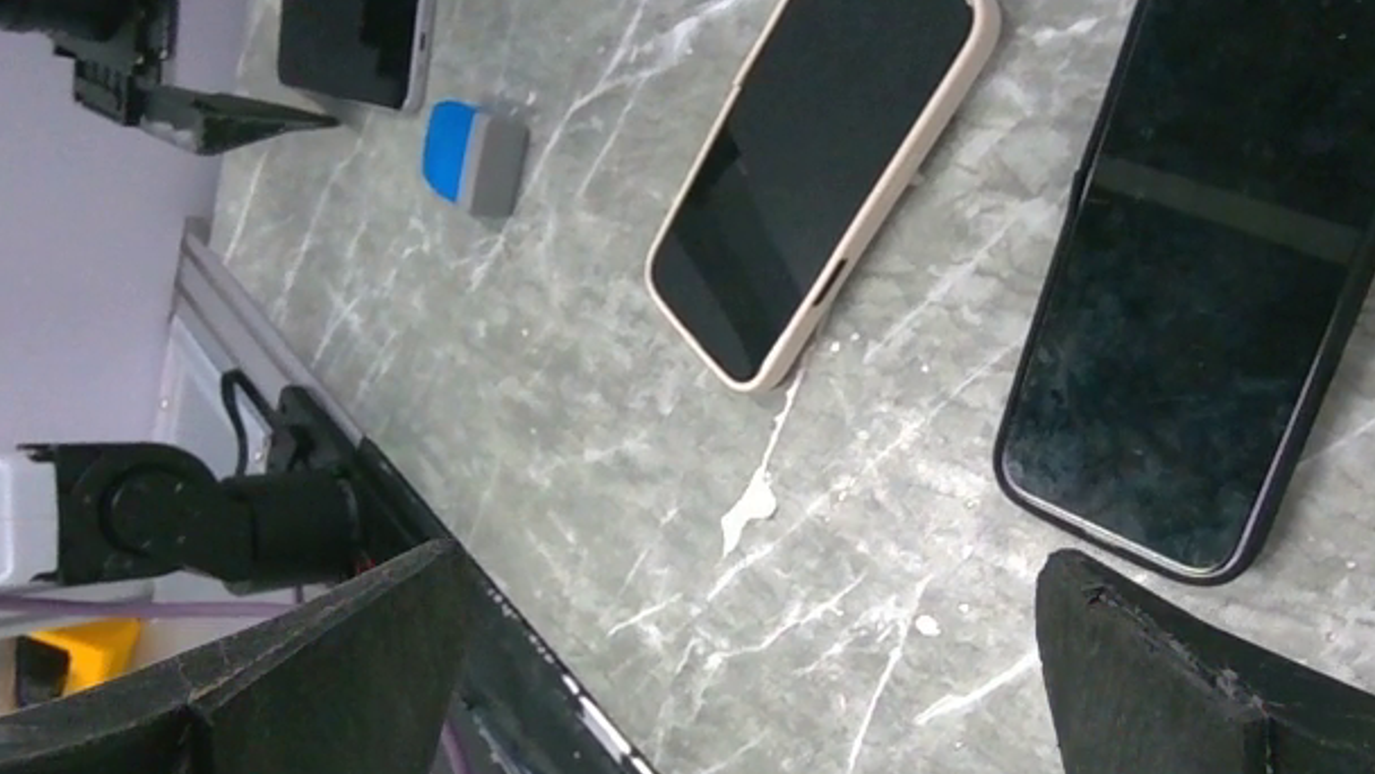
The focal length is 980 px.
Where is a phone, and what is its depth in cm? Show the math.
Location: (1296, 48)
Edge pixels: (1076, 175), (1364, 295)
Apparent span = √((1364 − 1076)² + (295 − 175)²) = 312 px
True span ≈ 7.7 cm
Distance = focal length × true span / apparent span = 980 × 7.7 / 312 = 24.2 cm
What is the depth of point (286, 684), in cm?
9.6
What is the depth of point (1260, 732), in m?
0.078
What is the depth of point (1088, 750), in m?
0.122
